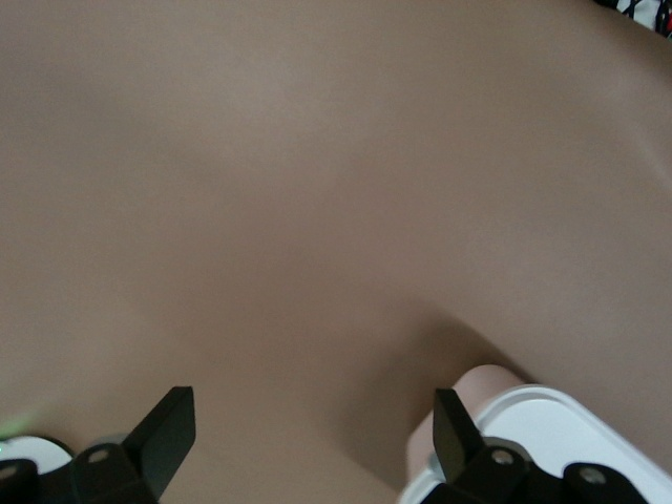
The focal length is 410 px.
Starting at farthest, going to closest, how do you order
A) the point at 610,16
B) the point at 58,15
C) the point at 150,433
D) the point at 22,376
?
the point at 22,376 → the point at 58,15 → the point at 610,16 → the point at 150,433

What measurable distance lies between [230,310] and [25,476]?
0.490 metres

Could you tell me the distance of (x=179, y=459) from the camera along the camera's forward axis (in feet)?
0.456

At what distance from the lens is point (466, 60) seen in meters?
0.513

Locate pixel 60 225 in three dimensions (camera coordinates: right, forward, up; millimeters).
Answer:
(-398, 575, 45)

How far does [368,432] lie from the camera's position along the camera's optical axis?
597 mm

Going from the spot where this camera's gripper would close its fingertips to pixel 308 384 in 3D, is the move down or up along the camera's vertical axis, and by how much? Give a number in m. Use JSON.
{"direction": "down", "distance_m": 0.124}

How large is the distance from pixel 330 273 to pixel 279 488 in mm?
346

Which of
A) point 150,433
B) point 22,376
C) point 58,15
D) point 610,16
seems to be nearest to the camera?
point 150,433

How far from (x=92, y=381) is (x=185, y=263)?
0.240 meters

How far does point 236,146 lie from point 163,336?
0.964 ft

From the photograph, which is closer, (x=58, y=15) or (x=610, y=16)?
(x=610, y=16)

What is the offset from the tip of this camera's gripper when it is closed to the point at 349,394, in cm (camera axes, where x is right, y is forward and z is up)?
(2.5, 42.5, -13.8)

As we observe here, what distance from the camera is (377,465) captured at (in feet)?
1.981

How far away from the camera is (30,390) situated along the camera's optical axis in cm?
61.7

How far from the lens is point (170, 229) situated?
1.860 feet

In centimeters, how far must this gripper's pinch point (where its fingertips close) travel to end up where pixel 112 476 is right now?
8.1

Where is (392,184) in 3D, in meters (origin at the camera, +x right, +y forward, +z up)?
(0.070, 0.541, 0.096)

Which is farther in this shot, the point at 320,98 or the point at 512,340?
the point at 512,340

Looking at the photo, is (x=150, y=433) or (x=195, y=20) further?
(x=195, y=20)

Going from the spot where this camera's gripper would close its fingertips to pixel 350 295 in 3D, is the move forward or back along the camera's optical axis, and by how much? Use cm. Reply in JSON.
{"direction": "forward", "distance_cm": 40.3}

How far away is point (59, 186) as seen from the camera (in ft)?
1.858

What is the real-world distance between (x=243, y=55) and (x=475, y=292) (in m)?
0.441

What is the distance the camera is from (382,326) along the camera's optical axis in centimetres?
57.1

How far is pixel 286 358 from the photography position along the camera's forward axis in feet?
1.924

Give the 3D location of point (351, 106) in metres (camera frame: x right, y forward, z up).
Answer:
(0.016, 0.529, 0.195)

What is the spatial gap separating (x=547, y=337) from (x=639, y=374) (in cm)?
13.8
